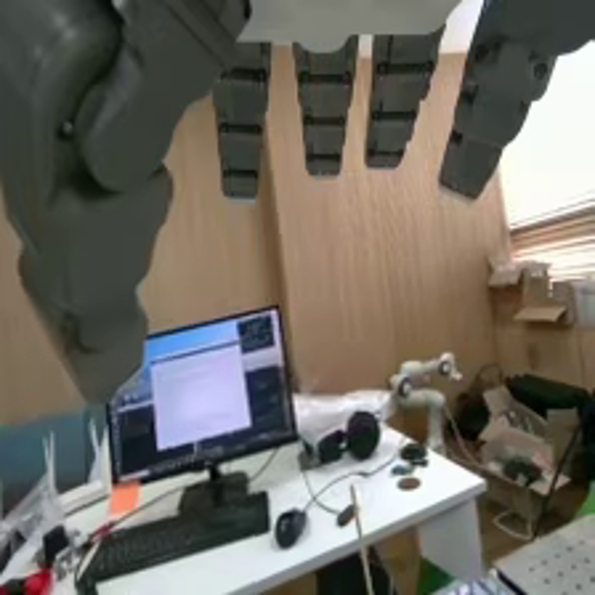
Q1. Taking horizontal pixel position as a number rising toward the right, does the black mouse at pixel (290, 524) score higher than the monitor at pixel (200, 397)?
A1. Yes

Q2. If the frame were rotated by one half-turn, where would the black mouse at pixel (290, 524) sit relative to the monitor at pixel (200, 397), right or left?
A2. Left

Q3. Sweeping your gaze up the frame from its lower edge, which would you notice first, the black mouse at pixel (290, 524) or the monitor at pixel (200, 397)?
A3. The black mouse

Q4. After applying np.flipud to the image, which would appear lower, the black mouse at pixel (290, 524) or the monitor at pixel (200, 397)?
A4. The monitor

